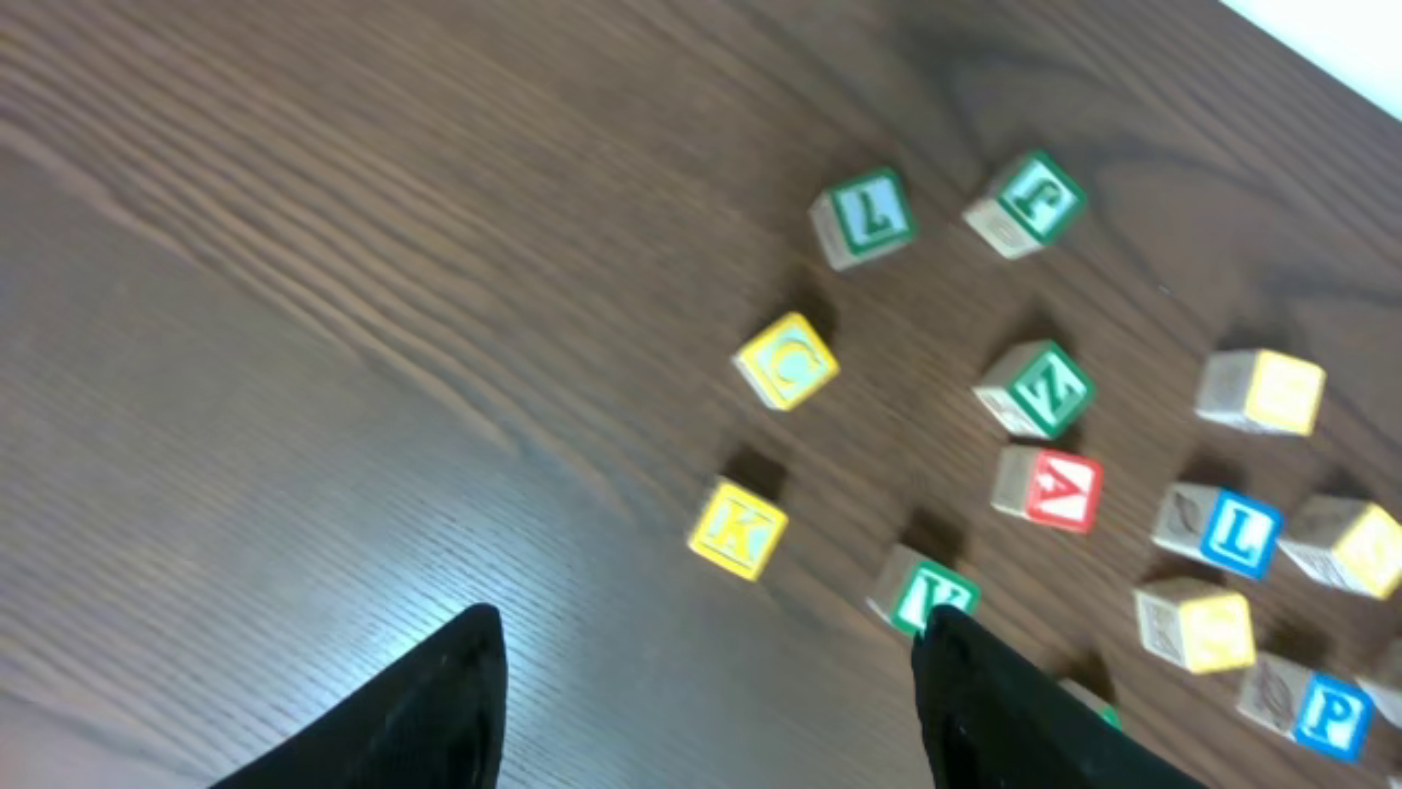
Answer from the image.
how wide the yellow-faced cube at x=785, y=362 is, in centimetres? No need to be exact.
roughly 3cm
